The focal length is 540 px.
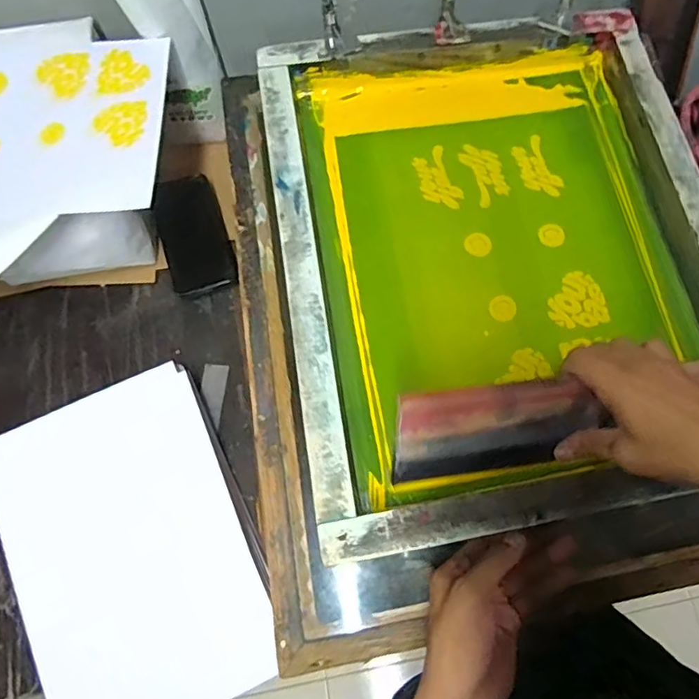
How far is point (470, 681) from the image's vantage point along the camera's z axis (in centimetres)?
34.6

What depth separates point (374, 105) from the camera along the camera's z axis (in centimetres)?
59.2

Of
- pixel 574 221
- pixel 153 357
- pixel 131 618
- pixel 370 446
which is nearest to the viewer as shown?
pixel 370 446

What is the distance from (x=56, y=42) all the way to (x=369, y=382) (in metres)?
0.525

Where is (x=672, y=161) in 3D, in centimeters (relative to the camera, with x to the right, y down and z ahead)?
(31.5, -18.3, 49.6)

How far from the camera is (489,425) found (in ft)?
1.207

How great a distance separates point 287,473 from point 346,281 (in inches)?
7.33

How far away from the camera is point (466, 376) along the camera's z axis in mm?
472

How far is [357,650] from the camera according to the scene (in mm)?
436

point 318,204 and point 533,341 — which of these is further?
point 318,204

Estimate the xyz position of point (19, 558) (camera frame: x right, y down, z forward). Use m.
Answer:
(-0.335, 0.216, 0.588)

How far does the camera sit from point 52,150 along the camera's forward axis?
610 mm

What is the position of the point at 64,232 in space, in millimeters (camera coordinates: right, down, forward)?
(-295, -122, 604)

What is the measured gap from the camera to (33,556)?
0.595 metres

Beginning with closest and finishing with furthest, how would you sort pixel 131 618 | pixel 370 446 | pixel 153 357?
1. pixel 370 446
2. pixel 131 618
3. pixel 153 357

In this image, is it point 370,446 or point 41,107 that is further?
point 41,107

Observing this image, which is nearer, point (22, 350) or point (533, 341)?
point (533, 341)

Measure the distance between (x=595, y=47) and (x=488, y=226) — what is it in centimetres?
26.3

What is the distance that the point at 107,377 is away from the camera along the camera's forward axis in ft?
2.254

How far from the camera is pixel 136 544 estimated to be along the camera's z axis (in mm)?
645

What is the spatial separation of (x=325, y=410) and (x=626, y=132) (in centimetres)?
44.4

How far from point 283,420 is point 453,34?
435mm

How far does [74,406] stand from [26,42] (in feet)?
1.336
